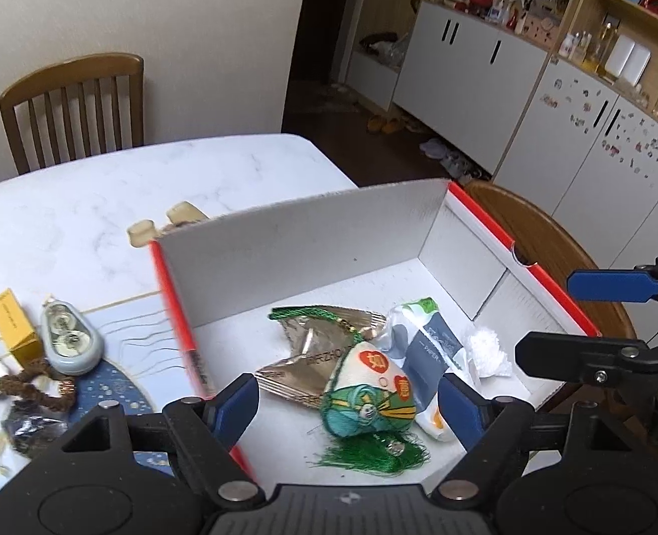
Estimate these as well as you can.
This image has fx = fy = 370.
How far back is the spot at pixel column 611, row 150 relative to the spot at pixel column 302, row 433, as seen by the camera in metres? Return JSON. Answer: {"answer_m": 1.02}
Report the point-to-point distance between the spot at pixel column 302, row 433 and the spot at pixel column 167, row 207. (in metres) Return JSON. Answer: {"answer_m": 0.31}
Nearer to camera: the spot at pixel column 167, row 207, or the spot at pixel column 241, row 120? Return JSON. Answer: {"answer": "spot at pixel column 167, row 207"}
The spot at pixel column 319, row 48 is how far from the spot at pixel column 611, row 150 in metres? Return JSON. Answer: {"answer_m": 2.35}
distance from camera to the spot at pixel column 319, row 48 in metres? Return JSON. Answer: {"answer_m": 2.74}
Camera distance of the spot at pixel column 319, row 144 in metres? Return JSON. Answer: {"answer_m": 2.22}
